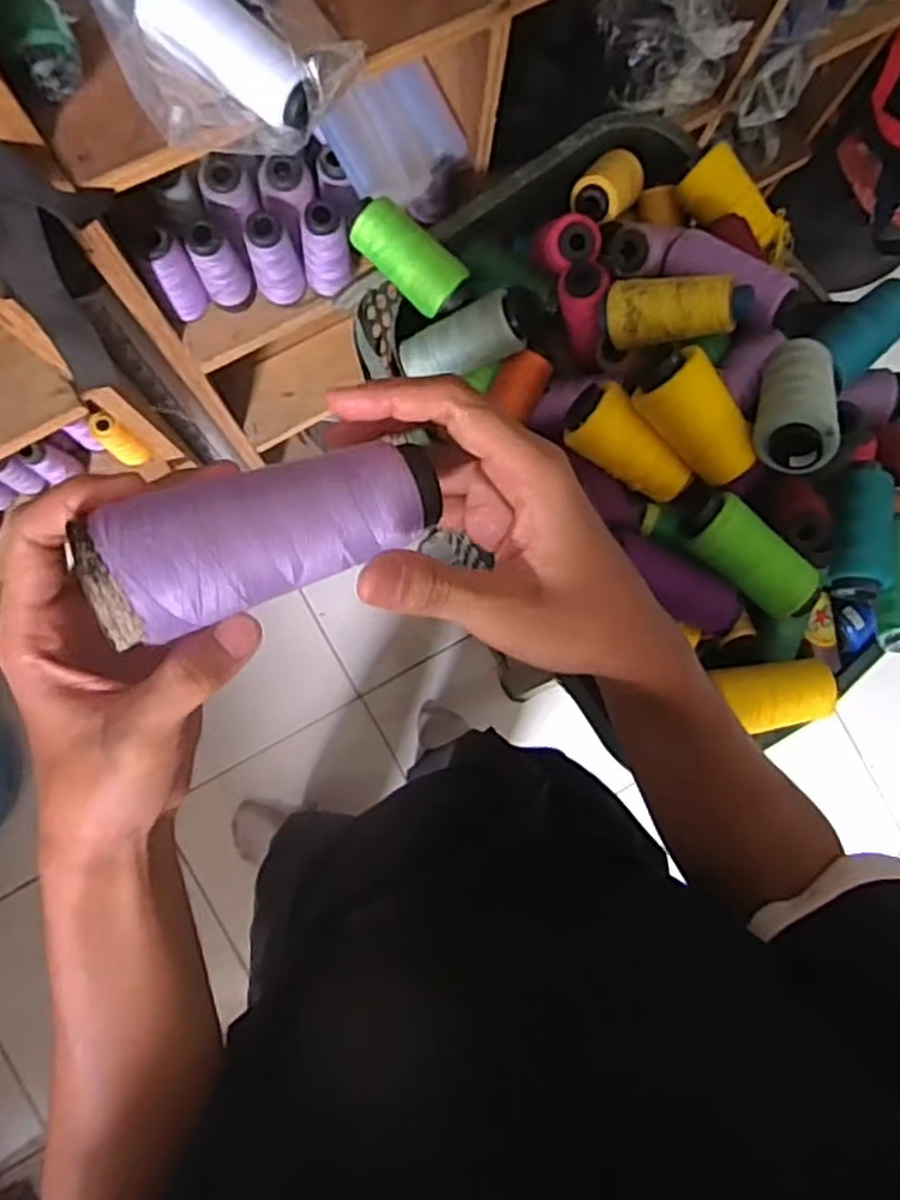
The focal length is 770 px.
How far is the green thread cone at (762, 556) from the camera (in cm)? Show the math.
Edges: (699, 510), (809, 611)
Actual size ~ 11.3 cm
Size in pixels = sqrt((809 - 699)**2 + (611 - 510)**2) = 149 px
Distance from the camera = focal length * actual size / size in pixels = 770 * 11.3 / 149 = 58.4 cm
